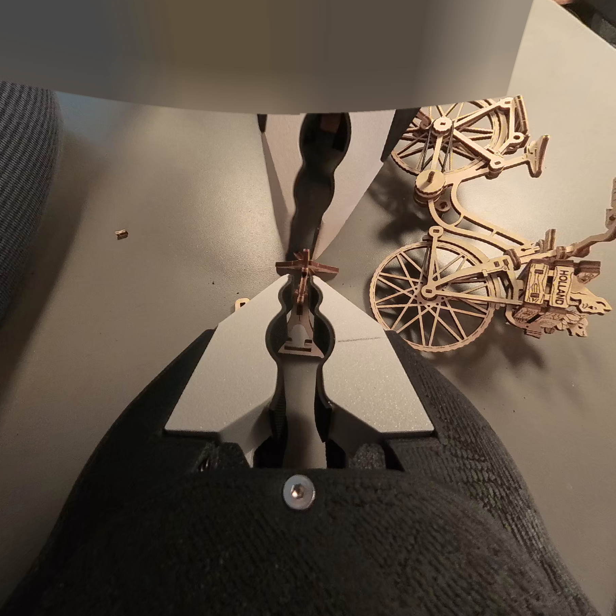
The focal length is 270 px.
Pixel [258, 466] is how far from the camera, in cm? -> 13.5 cm from the camera.
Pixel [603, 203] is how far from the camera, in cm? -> 20.2 cm from the camera.
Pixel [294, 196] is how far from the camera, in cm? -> 15.3 cm from the camera.
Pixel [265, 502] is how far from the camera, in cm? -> 4.9 cm from the camera.
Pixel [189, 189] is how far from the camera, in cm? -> 19.7 cm from the camera.
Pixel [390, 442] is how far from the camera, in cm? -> 6.3 cm from the camera.
